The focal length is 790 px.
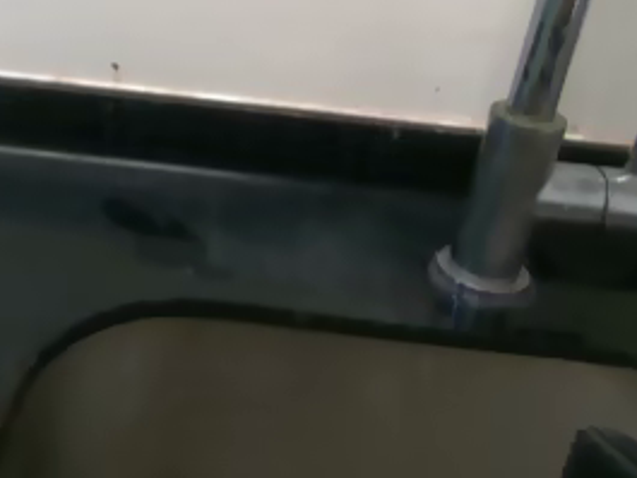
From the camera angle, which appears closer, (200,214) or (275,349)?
(275,349)

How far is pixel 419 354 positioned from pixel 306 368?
5.7 centimetres

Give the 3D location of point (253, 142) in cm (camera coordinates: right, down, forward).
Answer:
(-4.3, -6.2, 50.5)

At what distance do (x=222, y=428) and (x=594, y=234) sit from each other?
9.09 inches

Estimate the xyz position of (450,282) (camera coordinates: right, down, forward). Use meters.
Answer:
(0.069, 0.023, 0.448)

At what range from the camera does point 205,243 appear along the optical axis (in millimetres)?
439

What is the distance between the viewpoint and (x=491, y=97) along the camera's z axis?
0.526m

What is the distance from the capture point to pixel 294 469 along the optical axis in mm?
443

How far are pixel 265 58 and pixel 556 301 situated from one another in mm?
223

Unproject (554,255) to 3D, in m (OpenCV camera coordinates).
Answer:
(0.137, 0.009, 0.499)

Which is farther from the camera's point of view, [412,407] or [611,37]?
[611,37]

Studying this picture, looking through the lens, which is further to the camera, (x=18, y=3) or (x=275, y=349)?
(x=18, y=3)

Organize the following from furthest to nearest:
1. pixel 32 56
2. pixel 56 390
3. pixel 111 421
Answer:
pixel 32 56, pixel 111 421, pixel 56 390

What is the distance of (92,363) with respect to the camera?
0.367 meters

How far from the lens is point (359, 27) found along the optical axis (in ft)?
1.624

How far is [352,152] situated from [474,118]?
0.277 ft

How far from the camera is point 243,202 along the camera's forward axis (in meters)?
0.487

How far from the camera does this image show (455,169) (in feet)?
1.731

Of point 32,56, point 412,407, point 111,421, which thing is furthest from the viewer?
point 32,56

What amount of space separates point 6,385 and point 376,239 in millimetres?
239

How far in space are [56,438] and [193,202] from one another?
17.1 cm

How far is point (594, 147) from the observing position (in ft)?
1.777

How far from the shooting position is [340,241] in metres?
0.469
